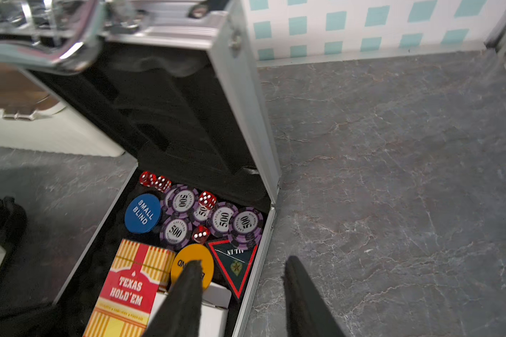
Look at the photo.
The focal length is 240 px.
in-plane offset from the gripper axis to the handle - Left: 75 millimetres, up: 72 millimetres
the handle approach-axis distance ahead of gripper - 43 millimetres
